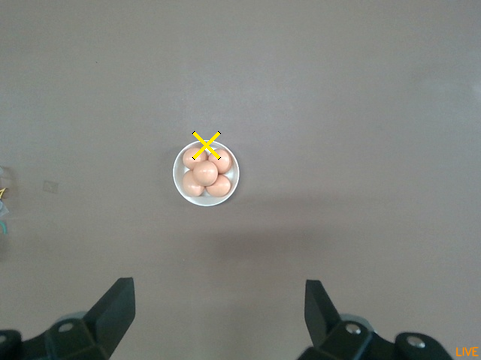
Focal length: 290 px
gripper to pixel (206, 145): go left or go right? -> left
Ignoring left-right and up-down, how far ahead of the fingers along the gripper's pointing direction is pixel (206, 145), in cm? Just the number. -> 39.3
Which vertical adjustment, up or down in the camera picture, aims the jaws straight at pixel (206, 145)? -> up
